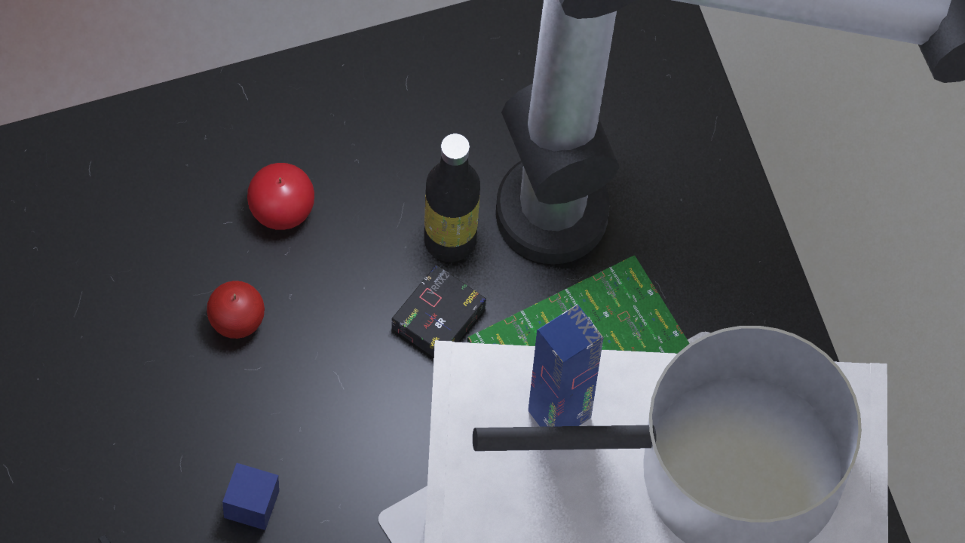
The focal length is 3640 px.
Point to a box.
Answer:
(438, 311)

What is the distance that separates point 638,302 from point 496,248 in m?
0.18

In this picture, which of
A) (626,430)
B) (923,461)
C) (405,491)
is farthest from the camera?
(923,461)

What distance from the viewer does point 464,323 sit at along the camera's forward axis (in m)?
4.06

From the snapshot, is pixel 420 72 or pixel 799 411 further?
pixel 420 72

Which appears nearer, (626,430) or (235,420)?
(626,430)

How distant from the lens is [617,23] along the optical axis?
4264 mm

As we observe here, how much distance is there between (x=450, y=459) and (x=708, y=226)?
74.4 cm

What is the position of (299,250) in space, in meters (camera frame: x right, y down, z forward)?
(-0.207, -0.023, 4.128)

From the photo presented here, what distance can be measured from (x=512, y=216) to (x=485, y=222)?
0.151ft

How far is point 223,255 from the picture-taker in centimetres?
412.2

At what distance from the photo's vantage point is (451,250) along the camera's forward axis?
4099 millimetres

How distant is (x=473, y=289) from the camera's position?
4082mm

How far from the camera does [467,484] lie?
3.50 meters

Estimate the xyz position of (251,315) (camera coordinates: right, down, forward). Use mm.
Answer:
(-256, 49, 4037)

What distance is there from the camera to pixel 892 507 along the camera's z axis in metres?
4.02

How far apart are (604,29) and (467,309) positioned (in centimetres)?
48.8

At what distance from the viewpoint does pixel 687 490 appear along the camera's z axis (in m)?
3.50
